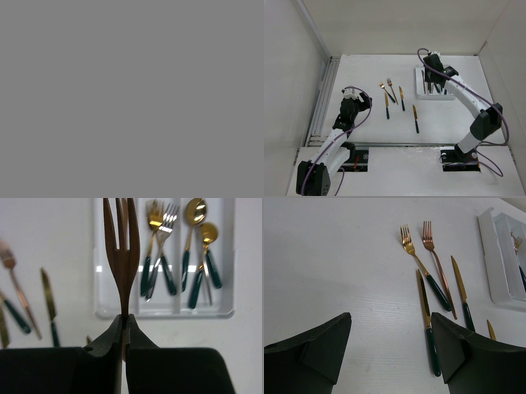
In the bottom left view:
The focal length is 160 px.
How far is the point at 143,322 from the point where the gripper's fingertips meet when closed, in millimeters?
200

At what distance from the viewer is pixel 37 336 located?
0.34 metres

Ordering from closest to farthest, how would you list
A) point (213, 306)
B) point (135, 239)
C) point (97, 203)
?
point (135, 239) < point (97, 203) < point (213, 306)

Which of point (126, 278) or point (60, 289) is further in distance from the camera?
point (60, 289)

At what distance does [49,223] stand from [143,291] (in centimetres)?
23.4

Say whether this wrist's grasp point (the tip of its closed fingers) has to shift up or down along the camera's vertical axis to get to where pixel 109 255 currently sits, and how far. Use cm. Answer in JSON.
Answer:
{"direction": "up", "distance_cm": 5.1}

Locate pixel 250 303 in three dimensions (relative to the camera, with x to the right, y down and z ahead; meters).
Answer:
(0.261, 0.013, 0.350)

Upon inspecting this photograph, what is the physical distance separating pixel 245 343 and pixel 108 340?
0.39 metres

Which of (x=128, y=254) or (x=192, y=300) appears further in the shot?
(x=192, y=300)

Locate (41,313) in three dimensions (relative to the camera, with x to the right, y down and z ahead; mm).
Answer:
(-187, 34, 333)

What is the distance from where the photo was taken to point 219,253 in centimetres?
33.5

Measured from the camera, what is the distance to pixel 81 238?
326 mm

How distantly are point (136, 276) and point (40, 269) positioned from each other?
198 millimetres

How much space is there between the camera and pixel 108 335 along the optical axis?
0.312 feet

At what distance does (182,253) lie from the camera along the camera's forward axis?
1.087 feet

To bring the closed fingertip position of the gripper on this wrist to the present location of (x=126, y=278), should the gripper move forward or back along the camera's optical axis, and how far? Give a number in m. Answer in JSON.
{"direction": "back", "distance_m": 0.023}

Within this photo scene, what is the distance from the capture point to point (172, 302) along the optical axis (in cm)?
33.7

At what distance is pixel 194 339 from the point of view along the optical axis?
13.81 inches

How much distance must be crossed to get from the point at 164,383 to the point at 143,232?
33.1cm

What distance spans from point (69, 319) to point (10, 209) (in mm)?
246

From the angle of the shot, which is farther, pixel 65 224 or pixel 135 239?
pixel 65 224

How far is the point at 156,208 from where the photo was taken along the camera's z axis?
31.0 centimetres

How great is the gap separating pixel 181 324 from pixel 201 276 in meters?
0.11

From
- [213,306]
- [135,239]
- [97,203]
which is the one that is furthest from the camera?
[213,306]

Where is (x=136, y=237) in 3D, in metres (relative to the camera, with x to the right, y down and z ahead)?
(0.004, -0.045, 0.120)

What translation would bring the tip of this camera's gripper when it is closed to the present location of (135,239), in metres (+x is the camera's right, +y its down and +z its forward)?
(0.008, -0.063, -0.029)

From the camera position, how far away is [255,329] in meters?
0.35
